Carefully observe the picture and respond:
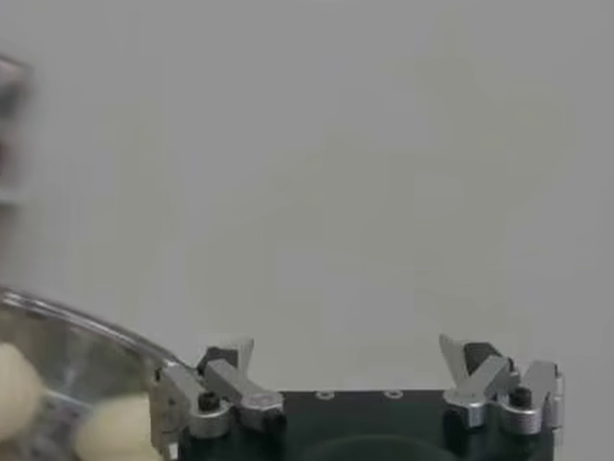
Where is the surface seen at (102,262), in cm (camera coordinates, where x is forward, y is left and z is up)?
(81.7, 34.5, -5.4)

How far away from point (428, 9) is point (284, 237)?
374 millimetres

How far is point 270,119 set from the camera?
716 mm

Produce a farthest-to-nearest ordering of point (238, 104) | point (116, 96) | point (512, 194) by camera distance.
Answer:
point (116, 96)
point (238, 104)
point (512, 194)

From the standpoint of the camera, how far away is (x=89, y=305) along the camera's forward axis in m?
0.808

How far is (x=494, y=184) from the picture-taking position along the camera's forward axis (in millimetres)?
542

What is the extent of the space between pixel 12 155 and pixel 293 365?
803 mm

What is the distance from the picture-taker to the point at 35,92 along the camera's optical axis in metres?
1.048

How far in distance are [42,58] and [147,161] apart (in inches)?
18.49

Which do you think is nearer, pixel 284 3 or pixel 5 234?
pixel 284 3

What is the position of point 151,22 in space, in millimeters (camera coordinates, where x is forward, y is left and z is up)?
(918, 295, 395)

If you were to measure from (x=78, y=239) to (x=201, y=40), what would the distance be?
1.350 ft

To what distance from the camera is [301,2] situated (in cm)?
75.8

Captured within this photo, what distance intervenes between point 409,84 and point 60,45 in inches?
31.98

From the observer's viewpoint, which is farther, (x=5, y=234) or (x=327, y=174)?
(x=5, y=234)

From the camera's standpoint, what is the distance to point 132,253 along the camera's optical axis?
2.583 feet

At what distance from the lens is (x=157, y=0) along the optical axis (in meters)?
0.929

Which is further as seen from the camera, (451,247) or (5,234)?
(5,234)

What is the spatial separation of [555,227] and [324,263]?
275mm

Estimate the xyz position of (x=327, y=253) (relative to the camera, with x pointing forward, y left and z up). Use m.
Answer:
(0.614, -0.027, -0.030)

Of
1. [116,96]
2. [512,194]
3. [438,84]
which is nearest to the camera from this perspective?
[512,194]

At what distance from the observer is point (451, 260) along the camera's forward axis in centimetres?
54.1

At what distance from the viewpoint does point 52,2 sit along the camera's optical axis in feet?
3.625
